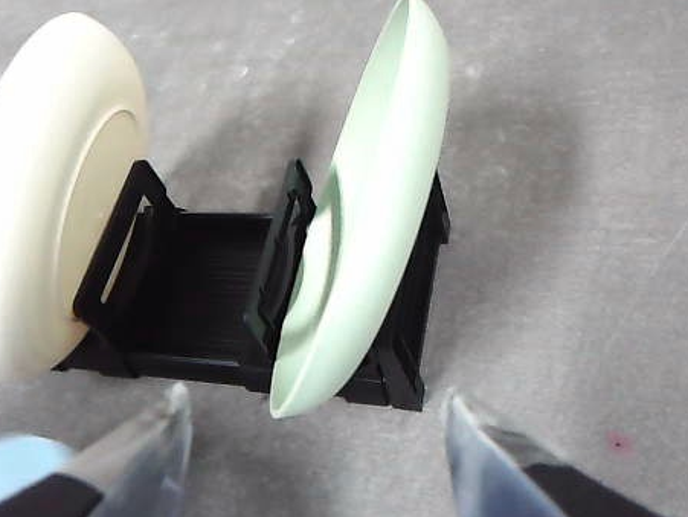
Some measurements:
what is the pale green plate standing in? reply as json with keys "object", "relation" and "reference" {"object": "pale green plate", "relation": "in", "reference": "black rack"}
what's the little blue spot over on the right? the little spot on the right is actually pinkish red, not blue.
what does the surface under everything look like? it's a flat, grey, slightly mottled surface.
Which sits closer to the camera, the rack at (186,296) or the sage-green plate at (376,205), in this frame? sage-green plate
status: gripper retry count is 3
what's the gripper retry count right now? the gripper retry count is 3.
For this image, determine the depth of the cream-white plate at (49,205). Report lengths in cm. 29.4
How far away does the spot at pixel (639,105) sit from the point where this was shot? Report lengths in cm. 42.4
